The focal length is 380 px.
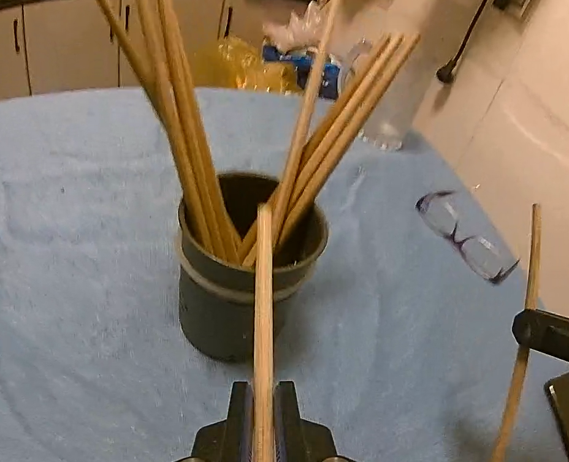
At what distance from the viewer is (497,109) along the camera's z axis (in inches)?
22.97

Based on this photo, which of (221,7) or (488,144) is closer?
(488,144)

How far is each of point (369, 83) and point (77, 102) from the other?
422 millimetres

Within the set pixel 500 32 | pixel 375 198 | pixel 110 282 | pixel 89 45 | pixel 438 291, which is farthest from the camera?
pixel 89 45

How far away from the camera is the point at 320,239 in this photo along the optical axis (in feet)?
0.664

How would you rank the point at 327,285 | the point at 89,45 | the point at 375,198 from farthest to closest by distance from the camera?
the point at 89,45 > the point at 375,198 > the point at 327,285

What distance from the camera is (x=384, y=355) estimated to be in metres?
0.274

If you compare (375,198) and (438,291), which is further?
(375,198)

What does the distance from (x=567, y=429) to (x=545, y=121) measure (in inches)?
18.21

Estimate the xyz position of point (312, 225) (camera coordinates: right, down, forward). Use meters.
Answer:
(0.016, -0.003, 0.220)

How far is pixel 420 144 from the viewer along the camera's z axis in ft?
1.894

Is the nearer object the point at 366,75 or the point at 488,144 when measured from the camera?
the point at 366,75

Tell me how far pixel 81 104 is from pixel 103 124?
0.075 meters

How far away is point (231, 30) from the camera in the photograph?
1269mm

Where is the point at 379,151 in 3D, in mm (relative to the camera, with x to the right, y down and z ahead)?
(132, -114, 513)

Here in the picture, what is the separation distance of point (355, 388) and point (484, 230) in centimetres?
31.2

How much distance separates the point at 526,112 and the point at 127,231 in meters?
0.621

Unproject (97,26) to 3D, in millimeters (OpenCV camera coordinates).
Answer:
(-644, -773, 1094)

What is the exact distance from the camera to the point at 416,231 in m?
0.400

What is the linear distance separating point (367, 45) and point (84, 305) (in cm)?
46.3

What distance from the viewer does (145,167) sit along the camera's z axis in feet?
1.207

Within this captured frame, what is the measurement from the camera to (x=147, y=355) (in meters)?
0.227

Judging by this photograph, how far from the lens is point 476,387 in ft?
0.886
